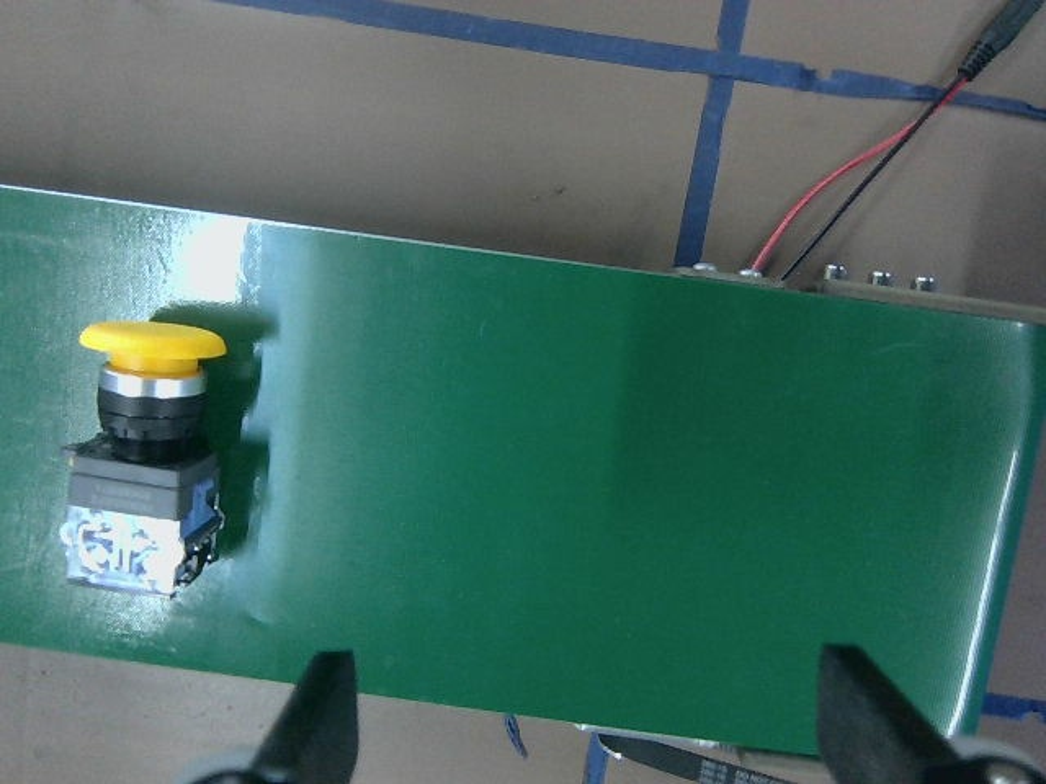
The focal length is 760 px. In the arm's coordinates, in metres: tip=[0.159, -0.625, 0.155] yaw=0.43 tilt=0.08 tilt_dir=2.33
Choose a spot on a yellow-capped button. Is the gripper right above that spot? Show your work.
Yellow-capped button: at (139, 347)
Going straight down, the gripper lands at: (570, 558)
Offset right in the image ≈ -0.125 m
Offset up in the image ≈ 0.071 m
Image right, in the arm's axes = (cos(yaw), sin(yaw)) = (cos(0.43), sin(0.43)) = (0.909, 0.417)
Image up, in the arm's axes = (-sin(yaw), cos(yaw)) = (-0.417, 0.909)
Move = offset right × image right + offset up × image up = -0.125 × (0.909, 0.417) + 0.071 × (-0.417, 0.909) = (-0.143, 0.012) m
Goal = tip + move = (0.159, -0.625) + (-0.143, 0.012) = (0.016, -0.613) m
Distance to move = √((-0.143)² + 0.012²) = 0.144 m
Lined up (within 0.02 m)? 0.144 ≥ 0.02, so no
